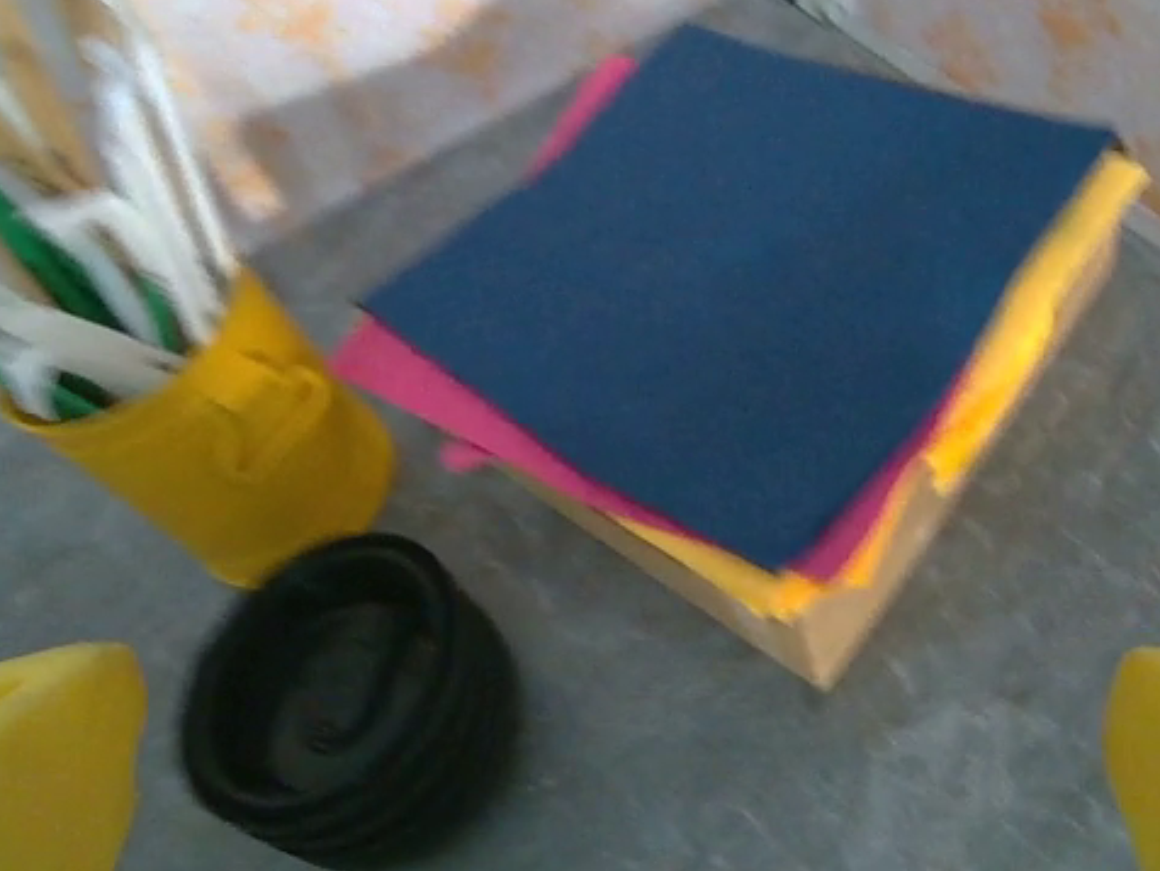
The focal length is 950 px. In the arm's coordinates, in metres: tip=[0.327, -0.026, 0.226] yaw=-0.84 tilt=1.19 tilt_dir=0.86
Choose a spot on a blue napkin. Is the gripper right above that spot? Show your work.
Blue napkin: pixel (742, 290)
Where the gripper would land: below the picture
Offset right in the picture ~ -0.004 m
Offset up in the picture ~ 0.189 m
Picture right, in the arm's axes = (cos(yaw), sin(yaw)) = (cos(-0.84), sin(-0.84)) = (0.667, -0.745)
Picture up, in the arm's axes = (-sin(yaw), cos(yaw)) = (0.745, 0.667)
Move = offset right * picture right + offset up * picture up = -0.004 * (0.667, -0.745) + 0.189 * (0.745, 0.667) = (0.138, 0.129) m
Goal = tip + move = (0.327, -0.026) + (0.138, 0.129) = (0.465, 0.103) m
Length of the move = sqrt(0.138**2 + 0.129**2) = 0.189 m
Lined up (within 0.02 m)? 0.189 >= 0.02, so no
